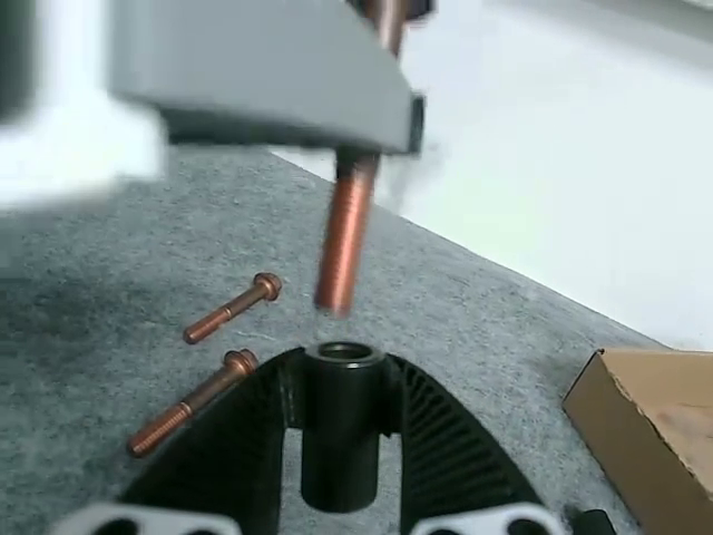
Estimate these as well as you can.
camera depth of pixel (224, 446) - 8.9 cm
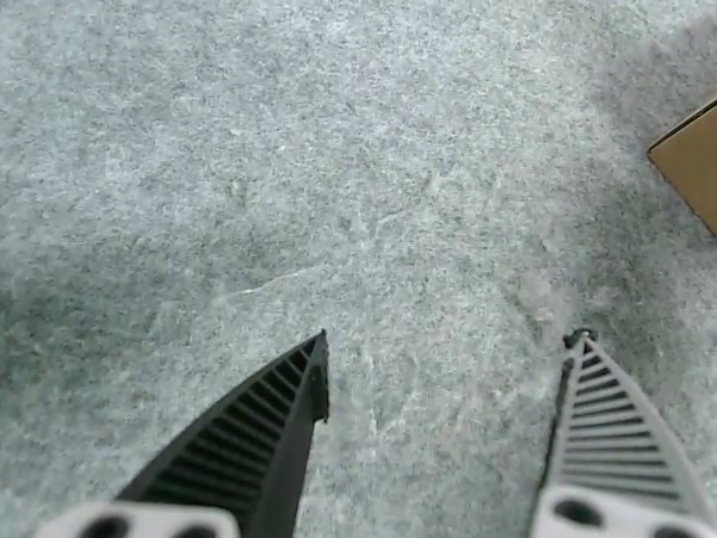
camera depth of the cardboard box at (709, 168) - 25.0 cm
